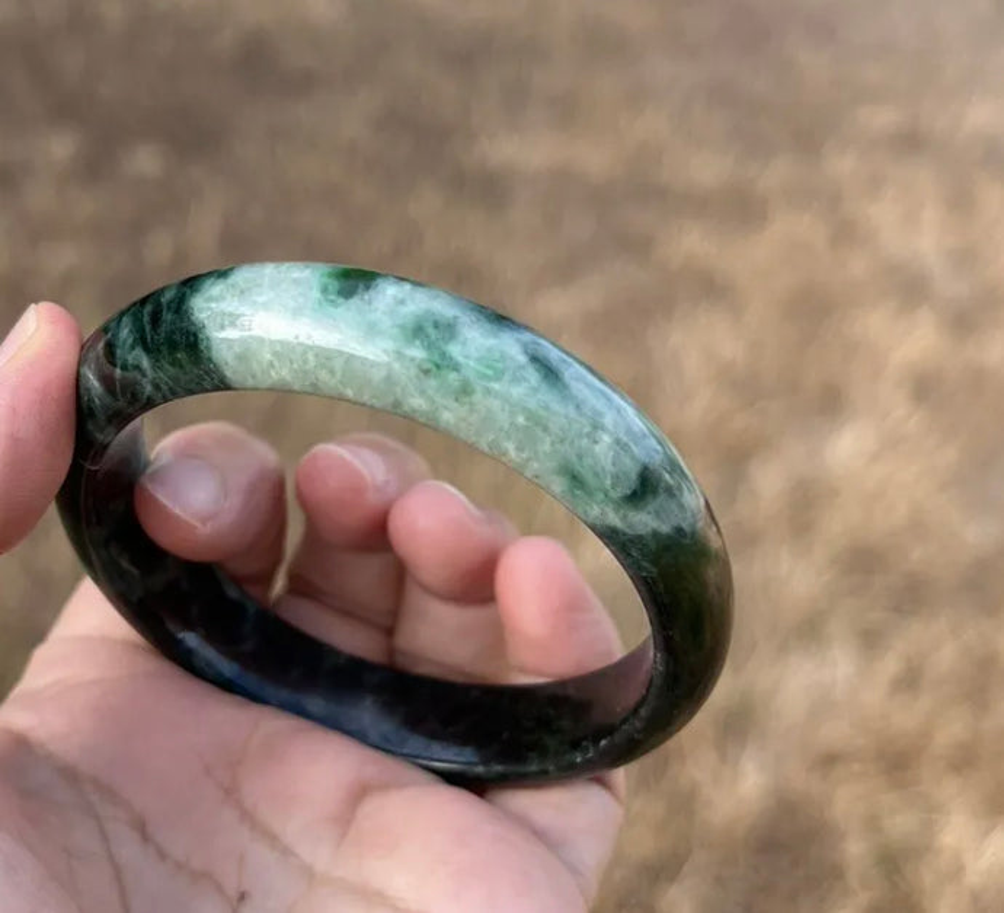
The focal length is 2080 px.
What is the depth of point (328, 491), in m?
0.268
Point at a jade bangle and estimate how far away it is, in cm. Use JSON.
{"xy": [448, 398], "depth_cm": 20.3}
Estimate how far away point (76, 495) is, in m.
0.239
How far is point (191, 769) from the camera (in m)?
0.246
